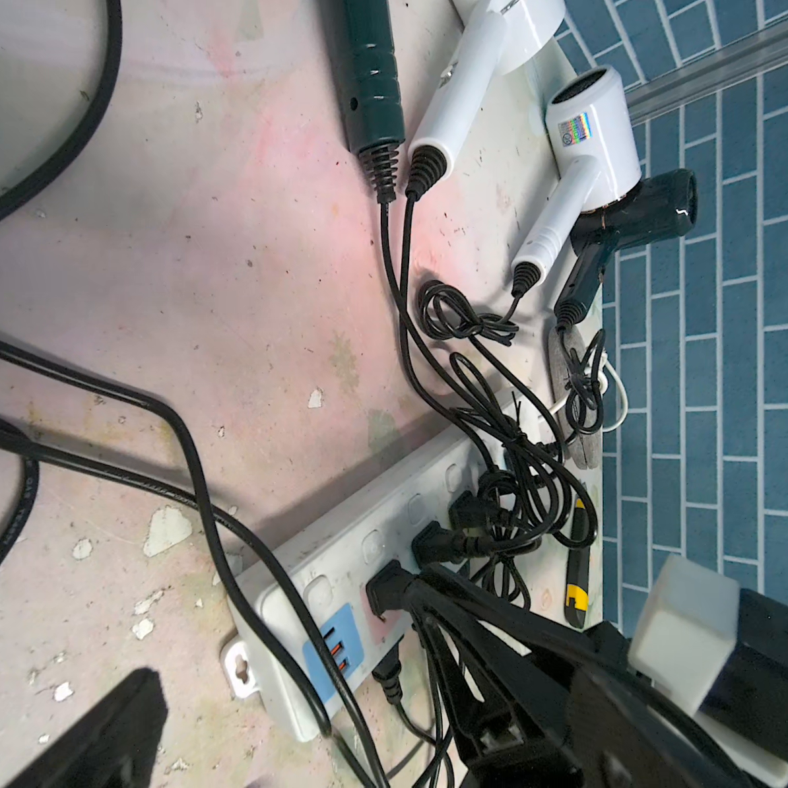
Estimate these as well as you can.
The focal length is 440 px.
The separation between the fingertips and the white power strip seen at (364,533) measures five inches.
